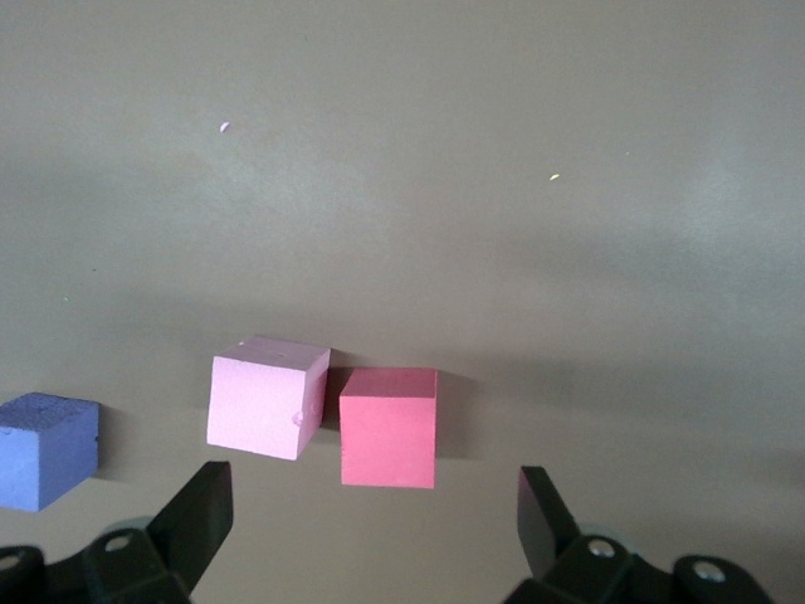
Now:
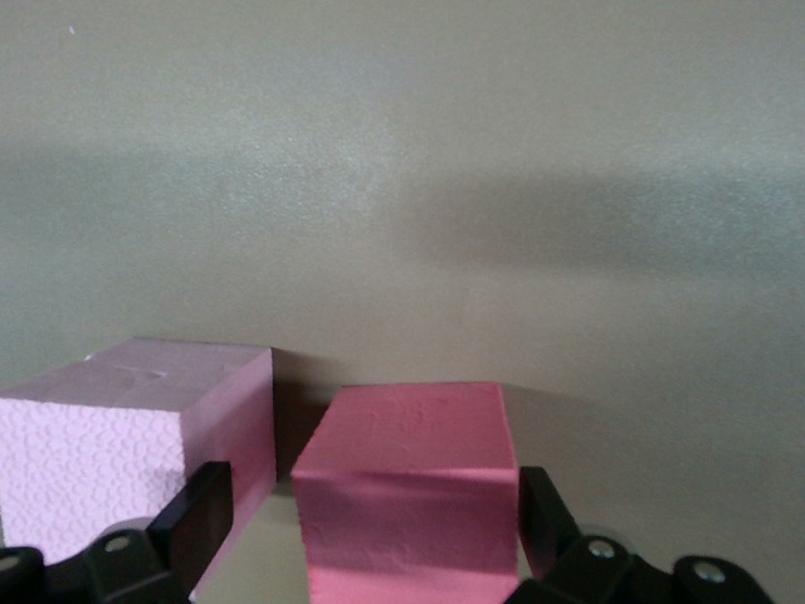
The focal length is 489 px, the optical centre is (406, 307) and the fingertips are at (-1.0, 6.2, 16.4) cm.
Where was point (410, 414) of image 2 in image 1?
[391, 379]
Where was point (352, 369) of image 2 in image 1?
[368, 360]
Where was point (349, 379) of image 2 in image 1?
[366, 365]
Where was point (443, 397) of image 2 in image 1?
[407, 373]
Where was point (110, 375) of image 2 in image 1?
[261, 353]
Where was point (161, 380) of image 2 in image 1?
[286, 357]
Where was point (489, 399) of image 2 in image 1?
[430, 375]
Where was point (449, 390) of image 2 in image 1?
[411, 371]
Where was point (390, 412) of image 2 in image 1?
[382, 378]
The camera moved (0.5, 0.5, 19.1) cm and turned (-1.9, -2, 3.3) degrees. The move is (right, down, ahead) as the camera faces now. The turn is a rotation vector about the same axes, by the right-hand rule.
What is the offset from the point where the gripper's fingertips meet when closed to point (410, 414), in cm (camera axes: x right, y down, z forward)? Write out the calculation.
In image 1: (391, 379)
Lens distortion: small
Corrected for the turn = (391, 379) rotated by (1.9, 2, -3.3) degrees = (412, 363)
Parallax in y = 363 - 414 = -51 px
Pixels from centre = 363 - 307 = 56 px
Depth = (focal length · move down - pixels from centre · move ahead) / parallax = (489 · 0.5 - 56 · 19.1) / (-51) = (244.5 - 1069.6) / (-51) = -825.1 / (-51) = 16.2 cm
Right of the camera = (x - centre x) · depth / focal length = (410 - 406) · 16.2 / 489 = 0.1 cm
Down from the camera = (y - centre y) · depth / focal length = (414 - 307) · 16.2 / 489 = 3.5 cm
Offset = (right, down, depth) - fingertips = (0.1, 3.5, 16.2) - (-1.0, 6.2, 16.4) = (1.1, -2.7, -0.2) cm
If I closed now, would that point be between the fingertips? no
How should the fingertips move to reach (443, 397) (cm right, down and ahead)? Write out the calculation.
In image 1: (407, 373)
Lens distortion: small
Corrected for the turn = (407, 373) rotated by (1.9, 2, -3.3) degrees = (427, 356)
Parallax in y = 356 - 397 = -41 px
Pixels from centre = 356 - 307 = 49 px
Depth = (focal length · move down - pixels from centre · move ahead) / parallax = (489 · 0.5 - 49 · 19.1) / (-41) = (244.5 - 935.9) / (-41) = -691.4 / (-41) = 16.9 cm
Right of the camera = (x - centre x) · depth / focal length = (443 - 406) · 16.9 / 489 = 1.3 cm
Down from the camera = (y - centre y) · depth / focal length = (397 - 307) · 16.9 / 489 = 3.1 cm
Offset = (right, down, depth) - fingertips = (1.3, 3.1, 16.9) - (-1.0, 6.2, 16.4) = (2.3, -3.1, 0.5) cm
If I closed now, would that point be between the fingertips? no
